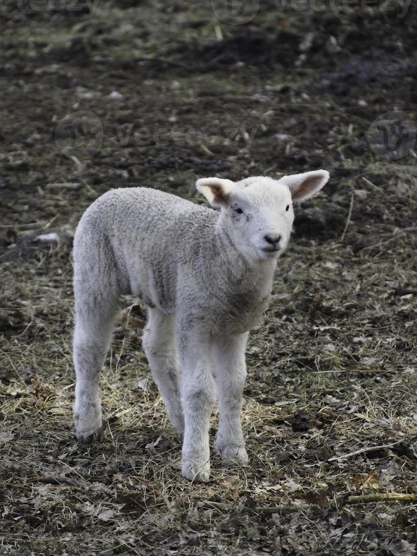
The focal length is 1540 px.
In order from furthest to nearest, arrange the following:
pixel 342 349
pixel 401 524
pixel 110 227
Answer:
pixel 342 349 → pixel 110 227 → pixel 401 524

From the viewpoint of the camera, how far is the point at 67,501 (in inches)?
378

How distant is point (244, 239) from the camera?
31.0 feet

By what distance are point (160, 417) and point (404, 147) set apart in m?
8.76

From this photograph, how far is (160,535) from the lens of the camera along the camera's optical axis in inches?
348

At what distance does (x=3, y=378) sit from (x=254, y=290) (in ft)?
13.0

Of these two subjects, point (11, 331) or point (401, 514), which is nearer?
point (401, 514)

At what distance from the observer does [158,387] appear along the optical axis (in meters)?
11.6

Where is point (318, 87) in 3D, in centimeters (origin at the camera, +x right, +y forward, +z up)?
(165, 2298, 285)

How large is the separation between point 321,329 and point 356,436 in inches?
120

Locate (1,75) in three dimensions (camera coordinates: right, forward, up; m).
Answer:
(-3.43, 25.52, 3.37)

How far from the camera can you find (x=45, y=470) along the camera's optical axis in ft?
34.6

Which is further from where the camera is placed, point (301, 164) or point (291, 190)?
point (301, 164)

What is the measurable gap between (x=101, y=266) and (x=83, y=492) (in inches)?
71.2

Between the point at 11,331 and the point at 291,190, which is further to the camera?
the point at 11,331

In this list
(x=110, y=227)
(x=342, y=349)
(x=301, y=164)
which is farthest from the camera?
(x=301, y=164)

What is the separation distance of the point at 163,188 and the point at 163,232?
25.4 ft

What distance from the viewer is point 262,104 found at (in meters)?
22.4

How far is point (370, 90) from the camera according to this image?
22.7 meters

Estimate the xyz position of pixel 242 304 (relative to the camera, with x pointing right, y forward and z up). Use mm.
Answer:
(218, 9844, -169)

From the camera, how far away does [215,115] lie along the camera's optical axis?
2192cm

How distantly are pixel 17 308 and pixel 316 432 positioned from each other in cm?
471

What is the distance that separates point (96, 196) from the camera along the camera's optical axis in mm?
18344
